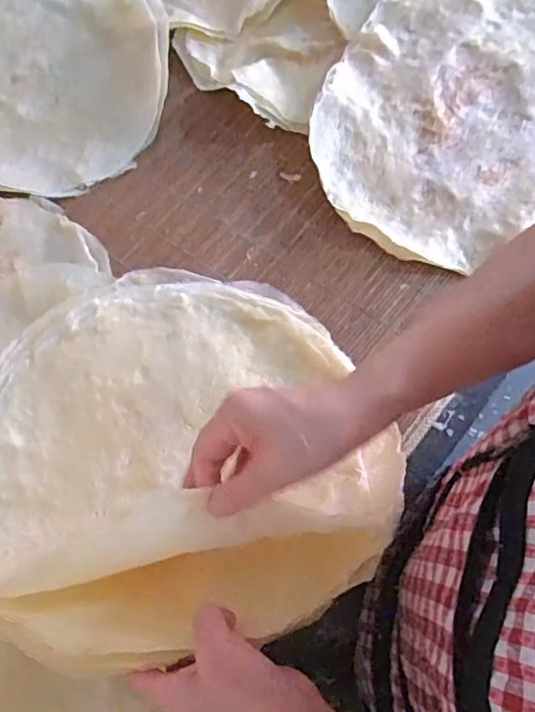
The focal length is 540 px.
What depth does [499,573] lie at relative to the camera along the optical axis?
0.269m

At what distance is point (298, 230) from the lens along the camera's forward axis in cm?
58.4

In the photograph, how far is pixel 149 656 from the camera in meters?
0.312

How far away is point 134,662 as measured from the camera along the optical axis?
31.3 centimetres

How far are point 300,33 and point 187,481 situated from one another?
1.898 feet

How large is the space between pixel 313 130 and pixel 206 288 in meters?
0.204

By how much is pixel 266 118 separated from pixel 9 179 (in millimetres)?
294

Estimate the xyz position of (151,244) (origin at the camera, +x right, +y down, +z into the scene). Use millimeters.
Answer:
(-124, -117, 580)

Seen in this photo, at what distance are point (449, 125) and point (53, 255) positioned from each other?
438 mm

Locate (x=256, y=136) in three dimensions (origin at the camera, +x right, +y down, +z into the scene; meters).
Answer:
(-0.014, -0.241, 0.622)

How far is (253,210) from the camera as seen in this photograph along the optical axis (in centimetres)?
59.2

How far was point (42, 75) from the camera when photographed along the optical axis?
67.8 centimetres

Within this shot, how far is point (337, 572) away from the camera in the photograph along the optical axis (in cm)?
36.3

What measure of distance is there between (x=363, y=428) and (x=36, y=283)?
40.0 cm

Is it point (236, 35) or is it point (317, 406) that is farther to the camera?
point (236, 35)

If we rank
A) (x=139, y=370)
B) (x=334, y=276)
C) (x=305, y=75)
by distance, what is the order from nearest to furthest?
(x=139, y=370) < (x=334, y=276) < (x=305, y=75)

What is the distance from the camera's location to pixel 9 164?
2.049 feet

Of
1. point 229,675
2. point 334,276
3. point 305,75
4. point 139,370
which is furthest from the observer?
point 305,75

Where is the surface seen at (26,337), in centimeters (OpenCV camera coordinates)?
(-23.5, -1.8, 51.9)

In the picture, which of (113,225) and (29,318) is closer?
(29,318)

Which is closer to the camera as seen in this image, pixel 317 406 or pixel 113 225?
pixel 317 406

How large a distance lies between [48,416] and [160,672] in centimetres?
25.3

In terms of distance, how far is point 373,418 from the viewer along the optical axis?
29.9 cm
